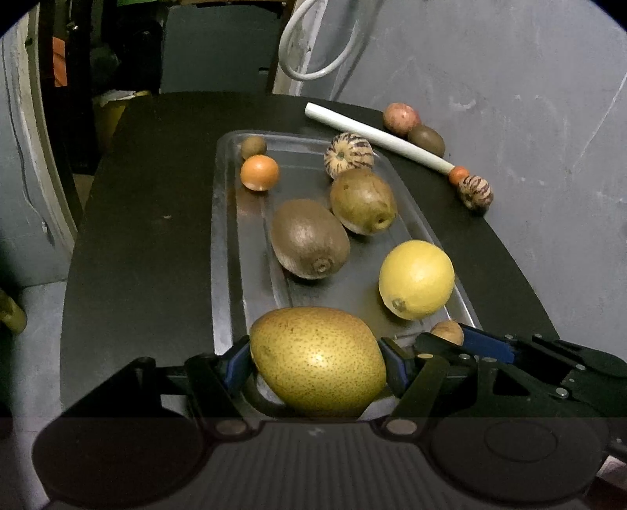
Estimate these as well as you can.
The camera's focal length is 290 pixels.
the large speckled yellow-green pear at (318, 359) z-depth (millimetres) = 109
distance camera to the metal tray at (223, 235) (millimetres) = 195
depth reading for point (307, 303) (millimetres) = 200
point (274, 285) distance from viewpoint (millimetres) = 201
